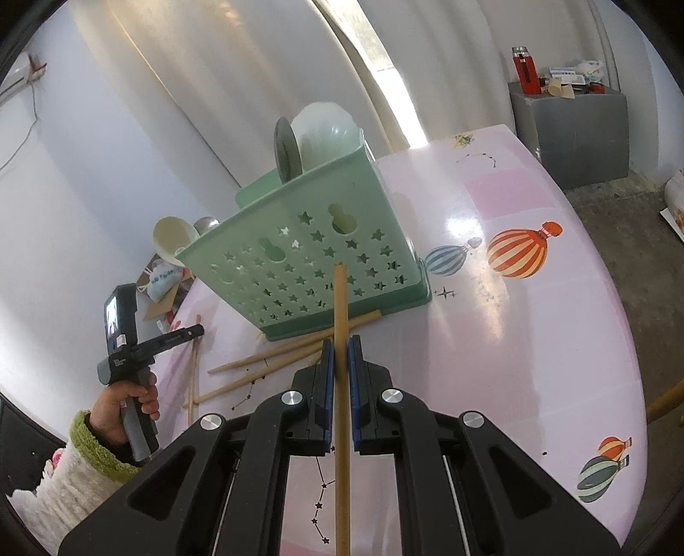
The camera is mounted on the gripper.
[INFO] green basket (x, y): (308,257)
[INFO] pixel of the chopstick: (341,342)
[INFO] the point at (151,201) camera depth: 1044 mm
